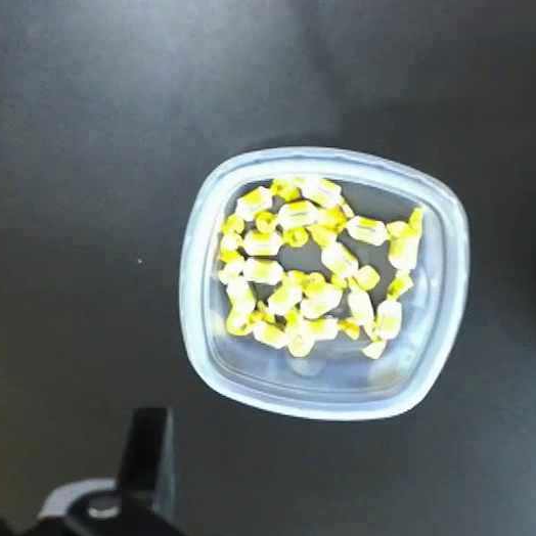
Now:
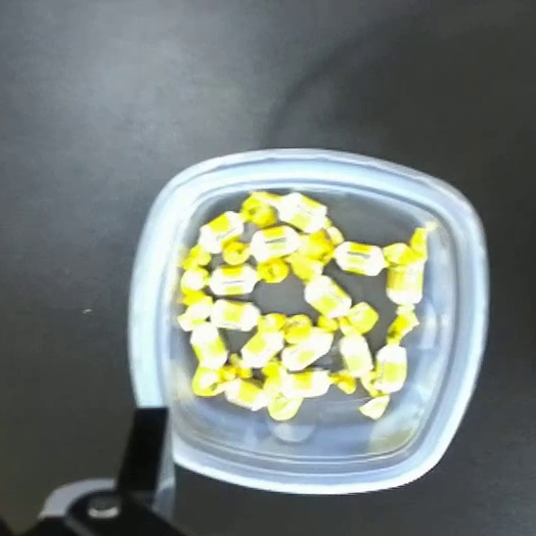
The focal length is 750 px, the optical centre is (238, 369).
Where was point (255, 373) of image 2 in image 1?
[278, 319]
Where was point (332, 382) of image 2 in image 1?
[341, 328]
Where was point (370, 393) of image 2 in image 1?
[371, 338]
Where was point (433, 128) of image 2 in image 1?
[435, 123]
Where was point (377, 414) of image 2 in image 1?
[376, 355]
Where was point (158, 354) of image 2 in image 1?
[201, 308]
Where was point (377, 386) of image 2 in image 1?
[377, 333]
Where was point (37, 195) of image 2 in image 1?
[99, 165]
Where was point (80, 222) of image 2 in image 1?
[135, 189]
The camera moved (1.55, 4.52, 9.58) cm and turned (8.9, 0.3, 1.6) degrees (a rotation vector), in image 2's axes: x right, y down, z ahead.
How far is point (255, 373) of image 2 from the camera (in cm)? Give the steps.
Match in image 1: (278, 319)
Lens distortion: small
Without the rotation = (278, 319) rotated by (-8.9, -0.3, -1.6) degrees = (274, 435)
Disparity in y = 435 − 373 = 62 px
Pixels from centre = 435 − 369 = 66 px
Depth = (focal length × move down − pixels from centre × move ahead) ÷ disparity = (750 × 4.52 − 66 × 9.58) ÷ 62 = (3390 − 632.28) ÷ 62 = 2757.72 ÷ 62 = 44.5 cm
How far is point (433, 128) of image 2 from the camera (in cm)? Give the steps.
Match in image 1: (435, 123)
Lens distortion: small
Without the rotation = (435, 123) rotated by (-8.9, -0.3, -1.6) degrees = (418, 242)
Disparity in y = 242 − 128 = 114 px
Pixels from centre = 242 − 369 = -127 px
Depth = (focal length × move down − pixels from centre × move ahead) ÷ disparity = (750 × 4.52 − (-127) × 9.58) ÷ 114 = (3390 − (-1216.66)) ÷ 114 = 4606.66 ÷ 114 = 40.4 cm
